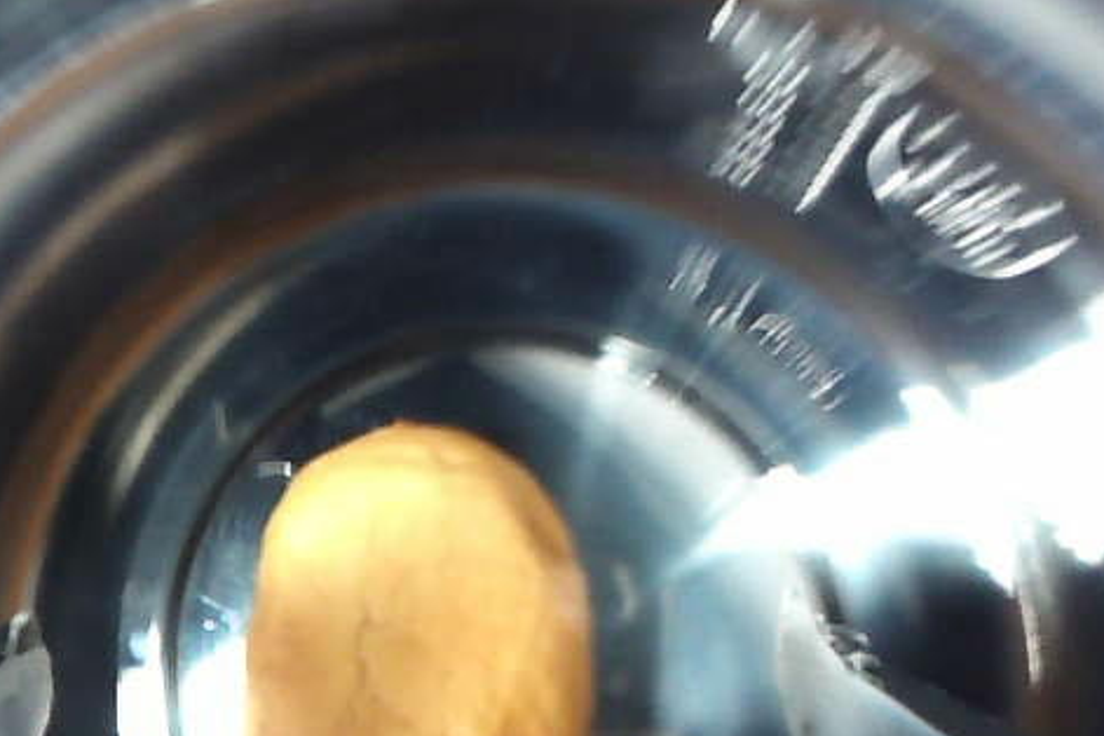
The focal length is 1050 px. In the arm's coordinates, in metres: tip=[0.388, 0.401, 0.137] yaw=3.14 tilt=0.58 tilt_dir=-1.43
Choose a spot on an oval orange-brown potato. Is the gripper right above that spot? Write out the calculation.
Oval orange-brown potato: at (409, 692)
Spot straight below the gripper: (421, 646)
Offset right in the image ≈ 0.000 m
Offset up in the image ≈ -0.005 m
Image right, in the arm's axes = (cos(yaw), sin(yaw)) = (cos(3.14), sin(3.14)) = (-1.000, 0.002)
Image up, in the arm's axes = (-sin(yaw), cos(yaw)) = (-0.002, -1.000)
Move = offset right × image right + offset up × image up = 0.000 × (-1.000, 0.002) + (-0.005) × (-0.002, -1.000) = (0.000, 0.005) m
Target = tip + move = (0.388, 0.401) + (0.000, 0.005) = (0.388, 0.406) m
Length of the move = √(0.000² + 0.005²) = 0.005 m
Lined up (within 0.02 m)? 0.005 < 0.02, so yes
